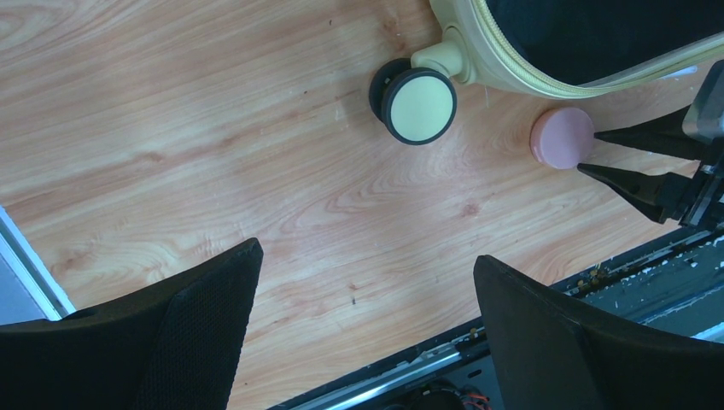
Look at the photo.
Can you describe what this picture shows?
A wrist camera looks down at a wood-grain surface with a cream zippered item on wheels at the top right, a small pink round object beside another gripper's tips, and dark gripper fingers at the bottom.
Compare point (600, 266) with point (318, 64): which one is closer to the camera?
point (318, 64)
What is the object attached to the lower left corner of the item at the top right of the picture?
It is a twin caster wheel.
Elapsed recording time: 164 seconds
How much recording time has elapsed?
The elapsed recording time is 164 seconds.
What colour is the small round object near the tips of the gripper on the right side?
Pink
